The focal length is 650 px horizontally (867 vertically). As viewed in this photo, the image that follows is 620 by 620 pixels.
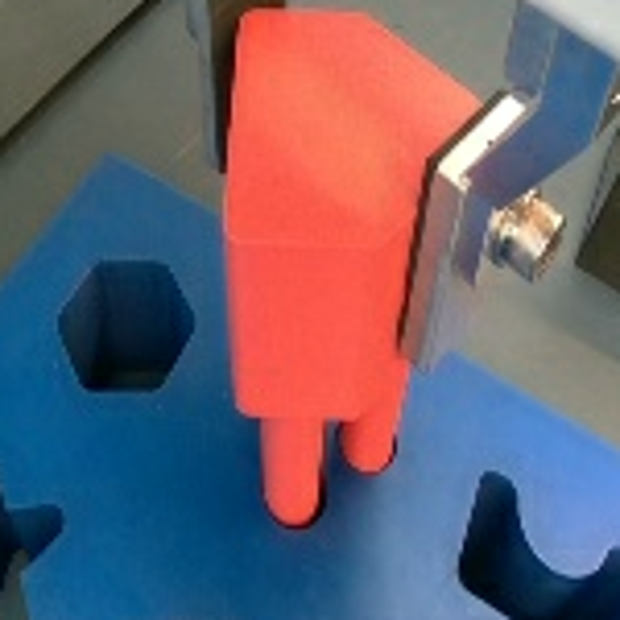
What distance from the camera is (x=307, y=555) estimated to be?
0.586 feet

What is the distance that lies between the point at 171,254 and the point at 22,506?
0.255 feet

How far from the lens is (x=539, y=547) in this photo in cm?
19.1

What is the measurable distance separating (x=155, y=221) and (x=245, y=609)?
107mm

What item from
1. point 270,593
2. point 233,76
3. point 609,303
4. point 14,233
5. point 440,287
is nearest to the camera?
point 440,287

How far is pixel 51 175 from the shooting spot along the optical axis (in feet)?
0.988

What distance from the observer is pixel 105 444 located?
0.189 meters

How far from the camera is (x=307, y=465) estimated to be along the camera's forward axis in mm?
166

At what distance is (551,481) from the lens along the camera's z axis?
0.665 ft

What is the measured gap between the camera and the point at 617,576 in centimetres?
19.9

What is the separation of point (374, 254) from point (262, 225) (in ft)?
0.067

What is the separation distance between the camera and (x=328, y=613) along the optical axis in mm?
172

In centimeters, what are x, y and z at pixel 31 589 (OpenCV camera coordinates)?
(-7.3, 5.5, 16.5)

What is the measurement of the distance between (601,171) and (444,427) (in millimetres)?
197

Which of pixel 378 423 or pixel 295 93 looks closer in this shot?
pixel 295 93

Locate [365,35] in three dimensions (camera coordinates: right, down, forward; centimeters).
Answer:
(1.2, -4.5, 14.5)

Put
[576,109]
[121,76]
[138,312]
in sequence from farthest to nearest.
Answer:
[121,76] > [138,312] > [576,109]

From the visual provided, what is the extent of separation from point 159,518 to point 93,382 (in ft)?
0.228

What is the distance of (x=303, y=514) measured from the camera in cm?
18.0

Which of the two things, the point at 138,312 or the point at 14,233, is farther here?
the point at 14,233

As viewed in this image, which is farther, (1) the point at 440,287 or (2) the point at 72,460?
(2) the point at 72,460

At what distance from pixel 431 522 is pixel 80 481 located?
0.337 feet

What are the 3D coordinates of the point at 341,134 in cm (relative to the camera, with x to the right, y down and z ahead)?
(0.6, -2.6, 12.9)
